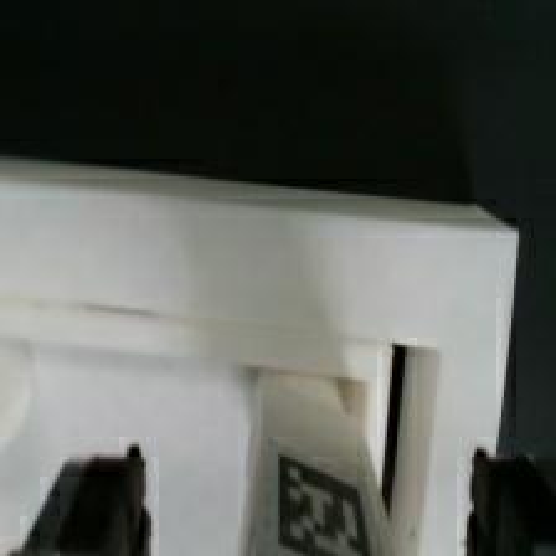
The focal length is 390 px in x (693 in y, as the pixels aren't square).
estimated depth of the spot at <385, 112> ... 13.0 centimetres
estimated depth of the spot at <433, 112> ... 13.0 centimetres
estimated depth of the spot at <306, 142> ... 13.1 centimetres
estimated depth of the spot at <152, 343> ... 11.2 centimetres
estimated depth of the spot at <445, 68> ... 12.8 centimetres
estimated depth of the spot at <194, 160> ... 13.2 centimetres
